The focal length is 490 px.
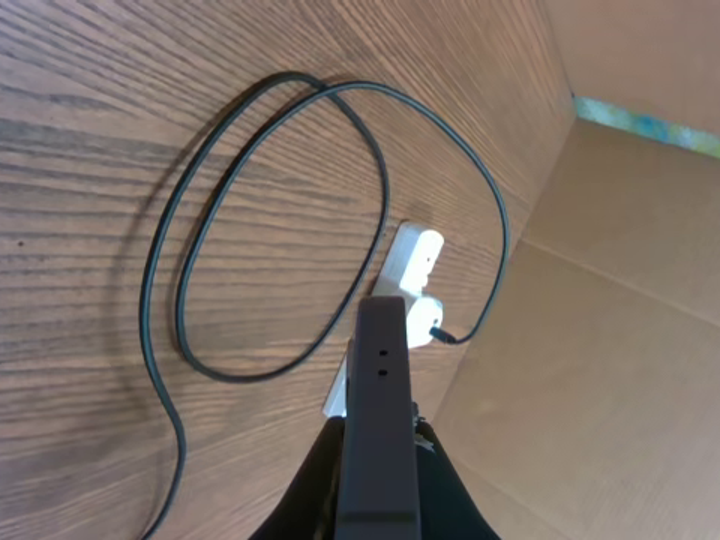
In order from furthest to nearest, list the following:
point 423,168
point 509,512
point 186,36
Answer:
point 509,512
point 423,168
point 186,36

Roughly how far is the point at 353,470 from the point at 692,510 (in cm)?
77.7

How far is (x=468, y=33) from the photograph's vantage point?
0.39 m

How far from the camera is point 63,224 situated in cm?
20.9

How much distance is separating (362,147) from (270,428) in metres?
0.24

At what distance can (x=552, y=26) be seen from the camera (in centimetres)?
52.6

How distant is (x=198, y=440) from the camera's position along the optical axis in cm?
34.4

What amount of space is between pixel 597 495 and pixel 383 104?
653 mm

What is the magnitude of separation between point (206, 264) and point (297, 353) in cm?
14.1

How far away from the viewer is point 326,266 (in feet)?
1.23

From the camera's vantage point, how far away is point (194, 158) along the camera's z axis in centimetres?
23.9

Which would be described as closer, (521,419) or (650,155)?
(650,155)

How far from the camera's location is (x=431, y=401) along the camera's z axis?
2.510ft

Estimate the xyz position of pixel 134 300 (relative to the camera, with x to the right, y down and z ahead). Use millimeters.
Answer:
(-114, 16, 253)

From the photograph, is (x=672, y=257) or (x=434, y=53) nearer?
(x=434, y=53)

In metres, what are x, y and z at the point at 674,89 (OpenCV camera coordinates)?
(0.361, -0.208, 0.536)

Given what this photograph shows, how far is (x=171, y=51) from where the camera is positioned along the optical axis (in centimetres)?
21.4

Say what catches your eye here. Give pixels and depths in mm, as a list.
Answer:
- socket (416,263): 437 mm
